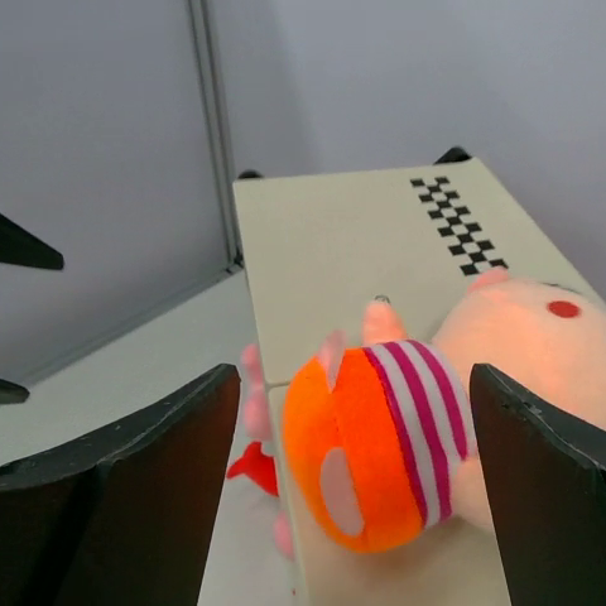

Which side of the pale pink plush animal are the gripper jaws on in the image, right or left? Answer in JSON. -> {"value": "left"}
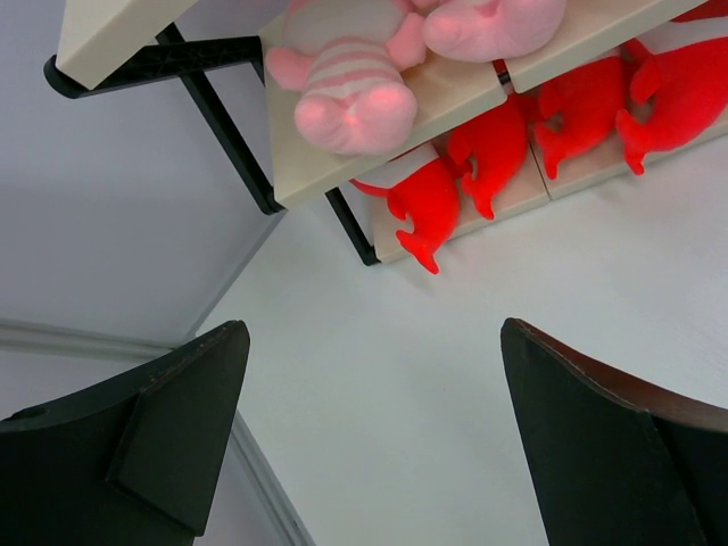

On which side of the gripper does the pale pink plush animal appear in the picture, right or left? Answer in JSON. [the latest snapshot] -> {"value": "right"}
